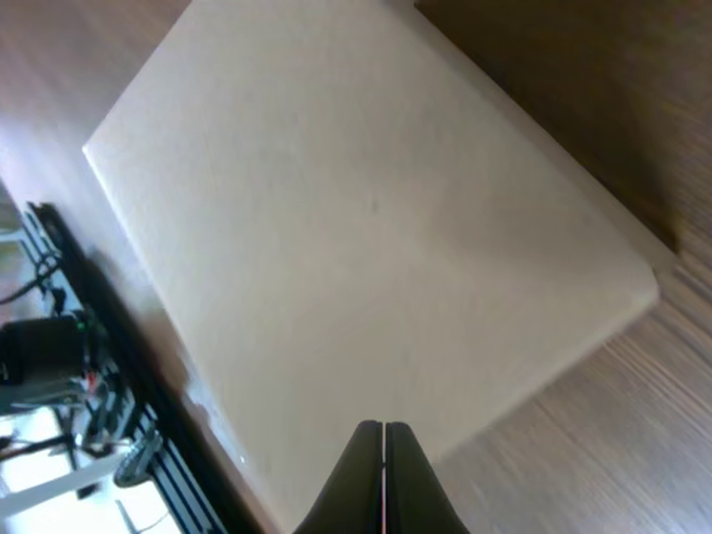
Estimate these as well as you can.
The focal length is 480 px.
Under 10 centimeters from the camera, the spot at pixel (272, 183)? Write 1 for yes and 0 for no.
0

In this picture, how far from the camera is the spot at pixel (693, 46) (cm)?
Estimated at 18.4 centimeters.

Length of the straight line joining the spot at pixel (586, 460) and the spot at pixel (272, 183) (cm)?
Around 19.1 centimeters.

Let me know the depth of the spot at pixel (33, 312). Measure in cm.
51.2 centimeters.

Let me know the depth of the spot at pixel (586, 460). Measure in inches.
The spot at pixel (586, 460) sits about 8.7 inches away.

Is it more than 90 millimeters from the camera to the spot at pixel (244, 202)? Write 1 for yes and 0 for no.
1

